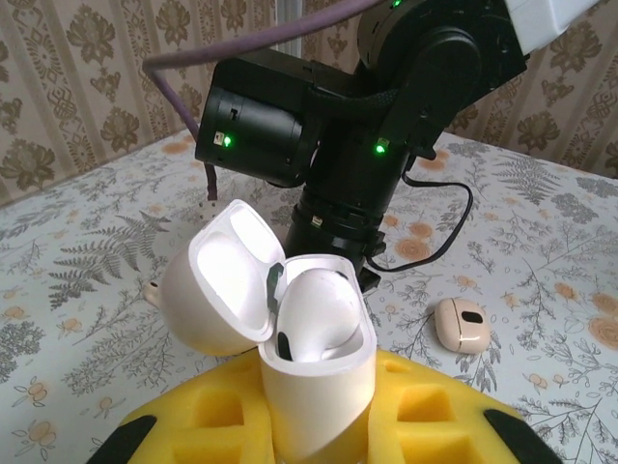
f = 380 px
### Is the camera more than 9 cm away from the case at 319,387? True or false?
false

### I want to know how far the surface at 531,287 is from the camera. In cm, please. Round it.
That's 40 cm.

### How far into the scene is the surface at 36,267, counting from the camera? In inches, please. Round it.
The depth is 15 in.

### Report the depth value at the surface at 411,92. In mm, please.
Approximately 177 mm.

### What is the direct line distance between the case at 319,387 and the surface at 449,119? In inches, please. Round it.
~6 in

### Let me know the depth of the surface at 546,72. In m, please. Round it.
Roughly 0.61 m.

